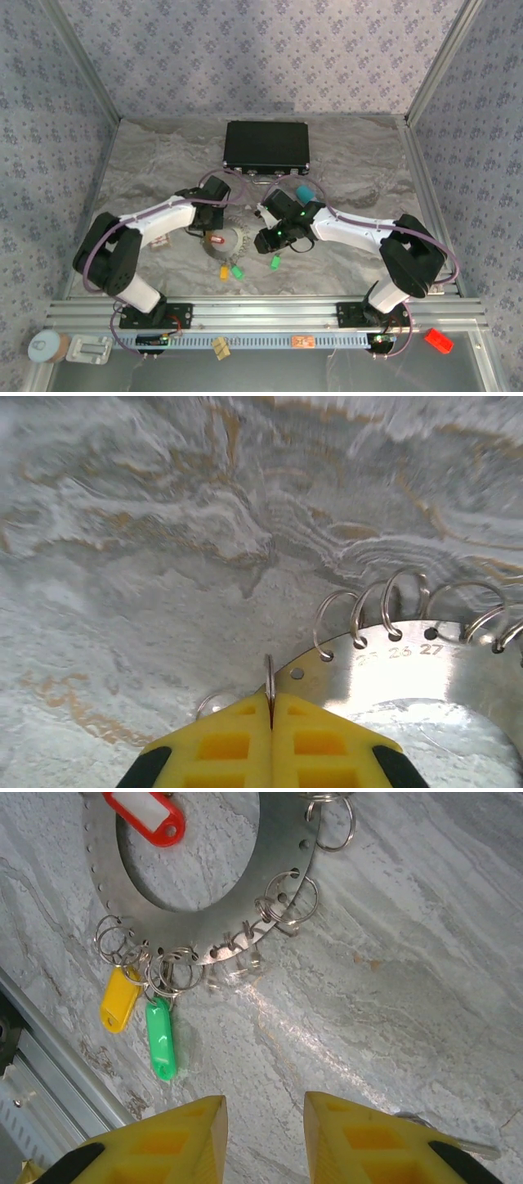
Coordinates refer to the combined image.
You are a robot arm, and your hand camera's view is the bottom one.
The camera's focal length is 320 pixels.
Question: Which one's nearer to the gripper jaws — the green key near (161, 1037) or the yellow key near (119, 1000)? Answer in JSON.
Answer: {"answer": "green key"}

